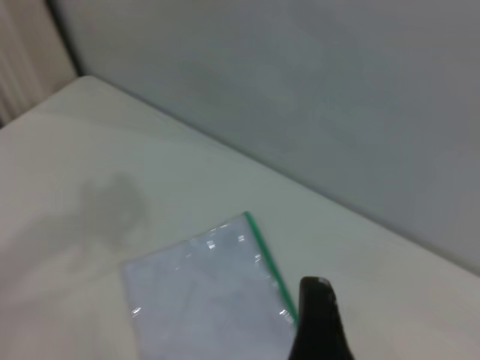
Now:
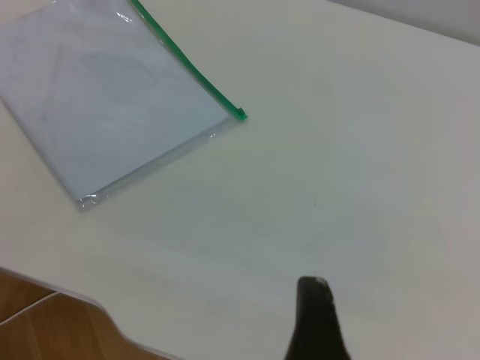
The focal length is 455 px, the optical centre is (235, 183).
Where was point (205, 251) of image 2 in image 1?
out of view
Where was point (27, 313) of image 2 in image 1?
out of view
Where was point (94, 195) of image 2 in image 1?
out of view
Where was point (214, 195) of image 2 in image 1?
out of view
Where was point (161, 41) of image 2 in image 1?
[276, 294]
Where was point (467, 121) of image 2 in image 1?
out of view
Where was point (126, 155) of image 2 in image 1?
out of view
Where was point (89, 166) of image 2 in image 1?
out of view
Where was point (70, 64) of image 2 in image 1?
[192, 306]
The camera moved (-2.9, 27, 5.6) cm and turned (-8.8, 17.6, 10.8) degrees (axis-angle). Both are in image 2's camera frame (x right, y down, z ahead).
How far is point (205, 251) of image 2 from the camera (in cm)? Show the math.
Match in image 1: out of view, so can't triangulate
Depth by eye ≈ 49.5 cm
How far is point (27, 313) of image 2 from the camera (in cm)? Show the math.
Match in image 1: out of view, so can't triangulate
Depth by eye ≈ 122.9 cm
